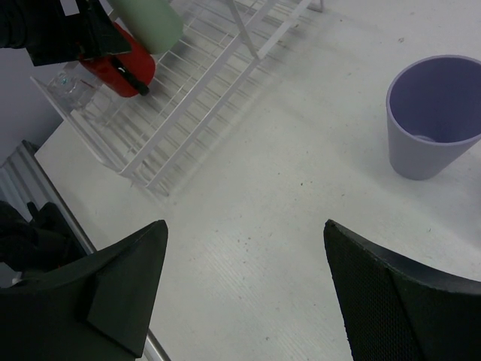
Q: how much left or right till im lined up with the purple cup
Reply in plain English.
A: Close to 8.3 in right.
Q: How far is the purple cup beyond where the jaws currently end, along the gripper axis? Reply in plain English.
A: 7.1 in along the approach axis.
